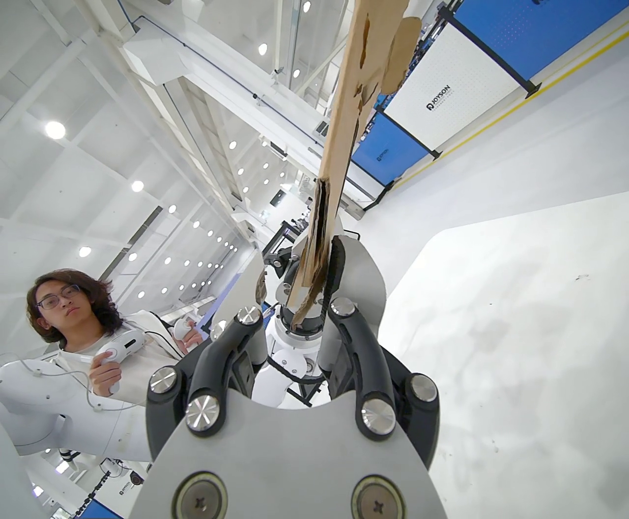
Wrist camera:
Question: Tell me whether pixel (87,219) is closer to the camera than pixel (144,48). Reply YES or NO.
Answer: NO

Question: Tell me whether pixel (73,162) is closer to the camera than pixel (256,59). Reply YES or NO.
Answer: YES

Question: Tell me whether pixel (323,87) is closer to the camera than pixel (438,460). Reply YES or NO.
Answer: NO

